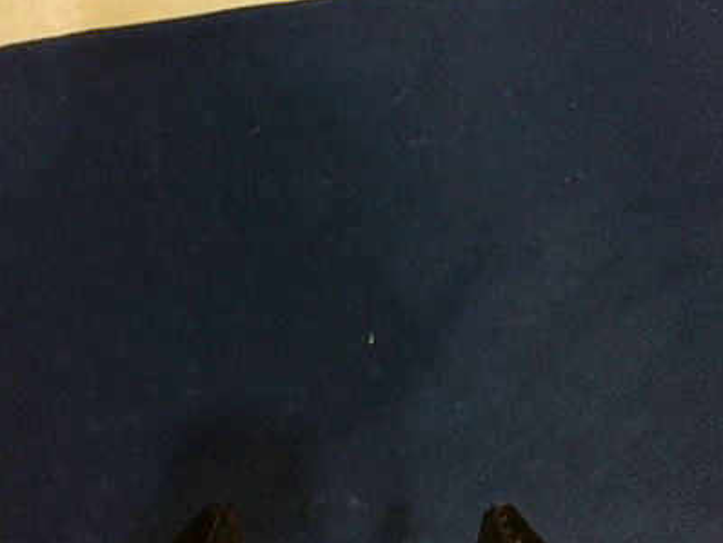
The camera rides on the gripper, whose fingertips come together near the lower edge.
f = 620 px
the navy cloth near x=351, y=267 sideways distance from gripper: left 0.2 cm
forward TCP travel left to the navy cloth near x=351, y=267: 8.6 cm
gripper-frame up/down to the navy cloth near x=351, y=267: up 0.3 cm
